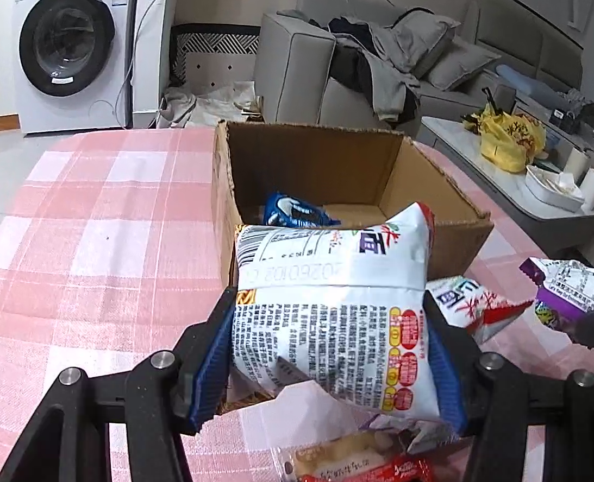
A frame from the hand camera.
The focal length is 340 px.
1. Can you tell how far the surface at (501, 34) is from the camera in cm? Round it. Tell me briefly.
It's roughly 236 cm from the lens.
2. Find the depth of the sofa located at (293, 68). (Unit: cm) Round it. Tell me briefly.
Roughly 172 cm from the viewpoint.
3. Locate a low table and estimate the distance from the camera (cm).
(493, 183), 101 cm
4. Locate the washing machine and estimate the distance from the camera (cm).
(66, 41), 138 cm
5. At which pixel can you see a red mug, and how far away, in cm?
I can't tell, because I don't see any red mug.
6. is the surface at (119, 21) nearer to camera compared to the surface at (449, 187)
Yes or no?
No.
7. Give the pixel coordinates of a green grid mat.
No green grid mat in view, so I can't say.
